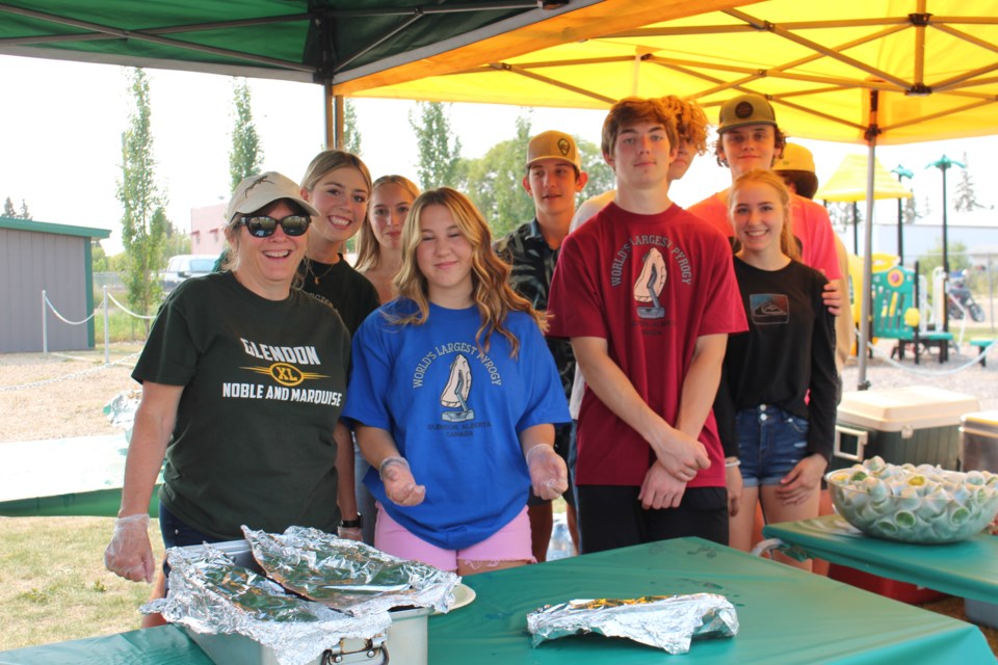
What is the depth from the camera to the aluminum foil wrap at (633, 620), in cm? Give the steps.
Opposite edges: (528, 631), (739, 621)
True size across the view ≈ 31.3 cm
Size in the image = √((739 − 528)² + (631 − 621)²) = 211 px
Focal length ≈ 850 px
Depth = focal length × true size ÷ size in the image = 850 × 31.3 ÷ 211 = 126.1 cm
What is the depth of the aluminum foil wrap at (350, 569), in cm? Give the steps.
Opposite edges: (247, 543), (453, 600)
True size across the view ≈ 30.6 cm
Size in the image = √((453 − 247)² + (600 − 543)²) = 214 px
Depth = focal length × true size ÷ size in the image = 850 × 30.6 ÷ 214 = 121.5 cm
